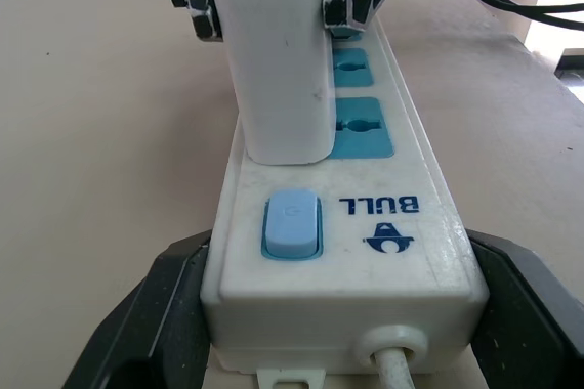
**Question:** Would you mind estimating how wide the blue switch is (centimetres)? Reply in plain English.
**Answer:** In reality, the blue switch is 1.2 centimetres wide.

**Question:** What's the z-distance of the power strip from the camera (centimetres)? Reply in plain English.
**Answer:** The distance from the camera to the power strip is 8.0 centimetres.

